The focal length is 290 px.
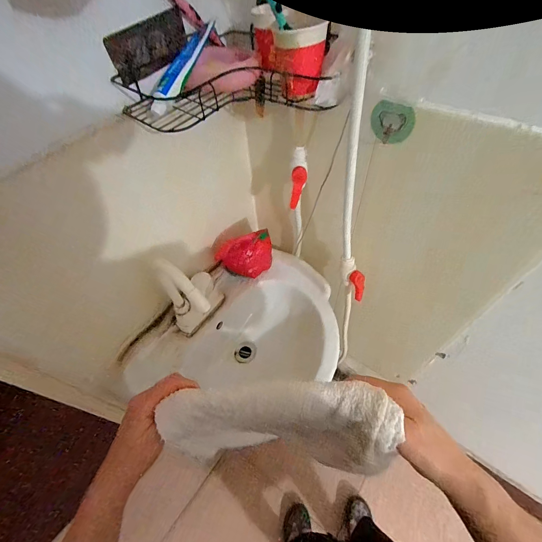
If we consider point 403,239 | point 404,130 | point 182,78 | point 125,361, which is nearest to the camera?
point 182,78

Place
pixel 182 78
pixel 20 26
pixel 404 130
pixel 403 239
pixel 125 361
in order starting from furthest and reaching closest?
pixel 403 239 → pixel 125 361 → pixel 404 130 → pixel 182 78 → pixel 20 26

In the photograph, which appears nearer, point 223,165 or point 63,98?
point 63,98

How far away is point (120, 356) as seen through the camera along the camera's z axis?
65.8 cm

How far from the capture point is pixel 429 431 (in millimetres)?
278

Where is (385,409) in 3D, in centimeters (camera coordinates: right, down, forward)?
(10.5, 12.8, 27.0)

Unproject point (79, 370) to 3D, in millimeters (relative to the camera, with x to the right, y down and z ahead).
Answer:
(-390, 203, 597)

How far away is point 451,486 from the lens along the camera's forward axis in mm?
259

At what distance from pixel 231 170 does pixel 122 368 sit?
1.696ft

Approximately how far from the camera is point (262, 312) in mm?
844

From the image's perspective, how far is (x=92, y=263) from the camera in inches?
20.96

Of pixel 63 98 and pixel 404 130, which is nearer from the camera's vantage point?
pixel 63 98

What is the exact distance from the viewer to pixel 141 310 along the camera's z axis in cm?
65.8

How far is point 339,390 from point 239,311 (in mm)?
552

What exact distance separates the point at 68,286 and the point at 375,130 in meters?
0.57

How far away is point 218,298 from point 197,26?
538 mm

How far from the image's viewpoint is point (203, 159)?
2.042ft

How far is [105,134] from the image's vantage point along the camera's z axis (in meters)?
0.42

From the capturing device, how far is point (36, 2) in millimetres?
307

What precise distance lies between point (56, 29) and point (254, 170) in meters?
0.44

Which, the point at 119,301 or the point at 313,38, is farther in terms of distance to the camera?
the point at 119,301

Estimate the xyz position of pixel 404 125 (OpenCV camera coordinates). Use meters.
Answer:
(0.203, -0.221, 0.445)

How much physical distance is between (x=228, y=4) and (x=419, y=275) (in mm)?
779
